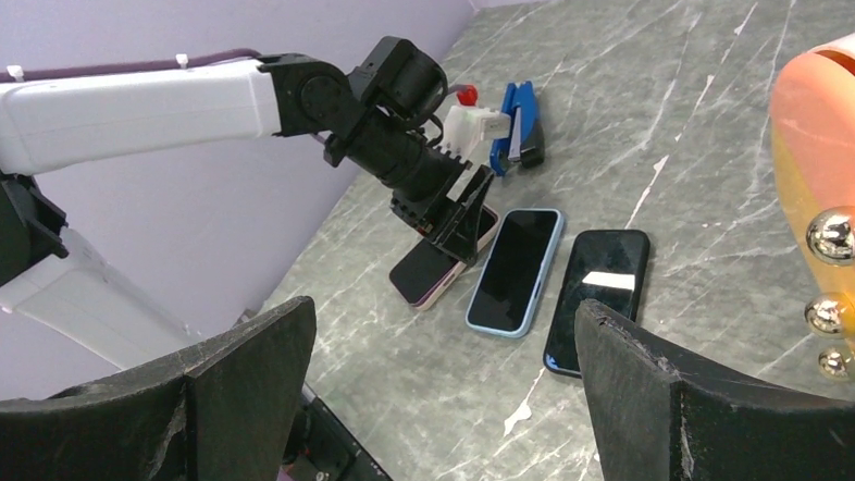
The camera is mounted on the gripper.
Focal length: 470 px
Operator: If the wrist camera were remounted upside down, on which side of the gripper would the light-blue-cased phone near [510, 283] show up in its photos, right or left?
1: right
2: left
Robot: 2
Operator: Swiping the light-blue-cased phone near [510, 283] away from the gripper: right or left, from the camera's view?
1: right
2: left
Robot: 1
